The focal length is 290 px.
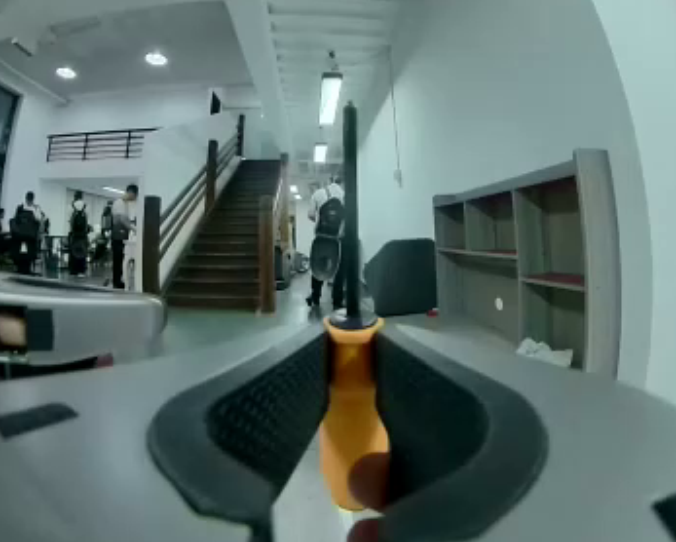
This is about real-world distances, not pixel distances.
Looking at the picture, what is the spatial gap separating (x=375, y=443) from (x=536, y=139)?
3.376ft

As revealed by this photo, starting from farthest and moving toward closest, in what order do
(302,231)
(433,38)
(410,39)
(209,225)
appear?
(302,231), (209,225), (410,39), (433,38)

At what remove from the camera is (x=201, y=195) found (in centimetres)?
456.0

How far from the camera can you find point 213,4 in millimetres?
2605

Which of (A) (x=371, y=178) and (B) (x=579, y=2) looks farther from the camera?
(A) (x=371, y=178)

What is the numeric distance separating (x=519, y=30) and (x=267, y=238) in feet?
9.643

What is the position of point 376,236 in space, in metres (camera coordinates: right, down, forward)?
(0.449, -0.384, 3.368)

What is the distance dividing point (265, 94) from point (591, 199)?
3201mm

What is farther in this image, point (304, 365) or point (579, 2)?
point (579, 2)

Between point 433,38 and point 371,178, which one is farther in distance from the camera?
point 371,178

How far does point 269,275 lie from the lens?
3273 millimetres

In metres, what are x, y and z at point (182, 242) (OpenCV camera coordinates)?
(-2.268, -0.322, 4.064)

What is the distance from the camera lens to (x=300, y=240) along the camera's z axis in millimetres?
5169

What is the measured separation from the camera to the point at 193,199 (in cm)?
426.2

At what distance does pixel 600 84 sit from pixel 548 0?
1.179ft

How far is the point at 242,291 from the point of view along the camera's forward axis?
3.533 m

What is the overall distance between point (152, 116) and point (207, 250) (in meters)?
3.304

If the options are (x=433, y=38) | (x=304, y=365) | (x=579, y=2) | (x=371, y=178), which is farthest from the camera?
(x=371, y=178)

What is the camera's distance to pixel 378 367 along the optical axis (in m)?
0.113

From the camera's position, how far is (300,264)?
525.0 centimetres

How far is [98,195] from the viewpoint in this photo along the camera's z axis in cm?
473.2

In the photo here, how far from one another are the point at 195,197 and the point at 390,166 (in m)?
3.303

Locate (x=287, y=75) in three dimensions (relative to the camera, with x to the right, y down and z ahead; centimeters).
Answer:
(-58.8, -205.2, 264.4)
